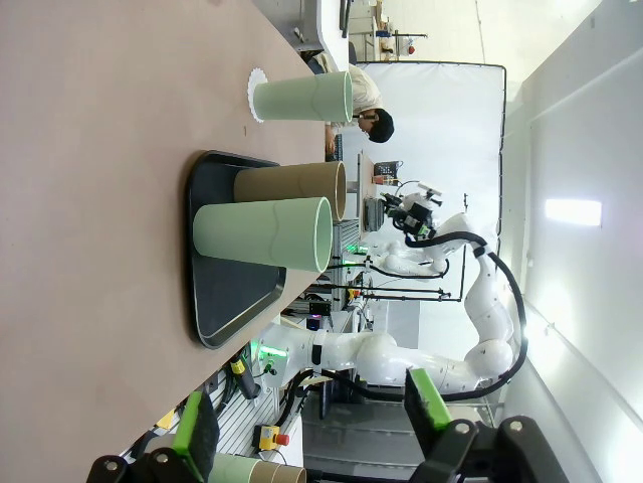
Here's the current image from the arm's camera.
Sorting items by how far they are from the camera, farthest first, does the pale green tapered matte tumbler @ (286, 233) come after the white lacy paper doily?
Yes.
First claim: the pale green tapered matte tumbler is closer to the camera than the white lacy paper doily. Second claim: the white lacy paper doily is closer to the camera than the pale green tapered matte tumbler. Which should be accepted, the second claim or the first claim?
The first claim.
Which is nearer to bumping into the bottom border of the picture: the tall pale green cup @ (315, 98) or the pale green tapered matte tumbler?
The pale green tapered matte tumbler.
